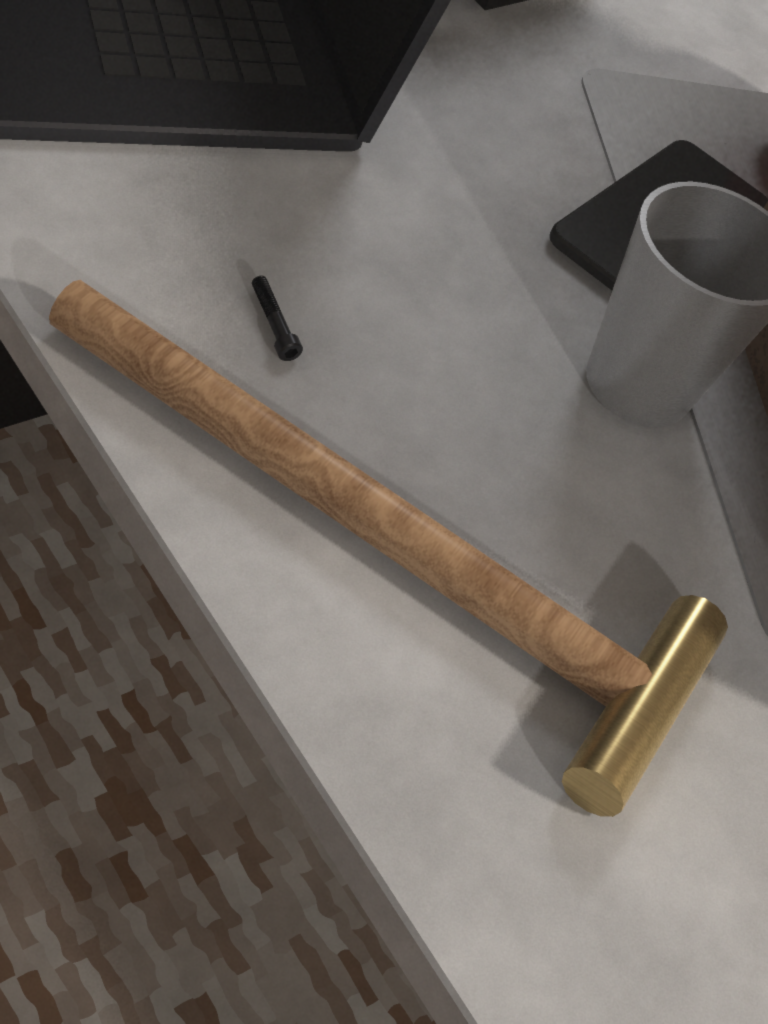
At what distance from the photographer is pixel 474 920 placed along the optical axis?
55.4cm

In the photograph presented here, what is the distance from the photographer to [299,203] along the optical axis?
773mm

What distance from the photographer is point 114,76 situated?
0.777m

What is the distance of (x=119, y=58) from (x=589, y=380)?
304mm

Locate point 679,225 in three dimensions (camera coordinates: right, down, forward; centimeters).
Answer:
(14.3, -13.9, 71.4)

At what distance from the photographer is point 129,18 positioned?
80.9 cm

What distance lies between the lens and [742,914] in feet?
1.921

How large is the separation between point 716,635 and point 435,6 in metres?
0.346

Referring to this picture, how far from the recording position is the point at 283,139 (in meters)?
0.788

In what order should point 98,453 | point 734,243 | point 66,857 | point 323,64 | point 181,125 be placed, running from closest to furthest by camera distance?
1. point 98,453
2. point 734,243
3. point 181,125
4. point 323,64
5. point 66,857

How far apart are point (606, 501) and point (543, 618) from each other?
0.345ft

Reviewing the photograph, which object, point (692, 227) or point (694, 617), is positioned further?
point (692, 227)

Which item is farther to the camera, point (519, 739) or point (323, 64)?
point (323, 64)

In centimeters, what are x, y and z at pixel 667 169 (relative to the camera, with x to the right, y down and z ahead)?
(16.5, -19.9, 85.9)

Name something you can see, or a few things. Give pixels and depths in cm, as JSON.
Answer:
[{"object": "hammer", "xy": [430, 554], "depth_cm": 62.6}]

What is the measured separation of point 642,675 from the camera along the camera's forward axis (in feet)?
2.008

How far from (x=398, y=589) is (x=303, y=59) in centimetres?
34.9

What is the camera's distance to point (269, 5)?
85.0cm
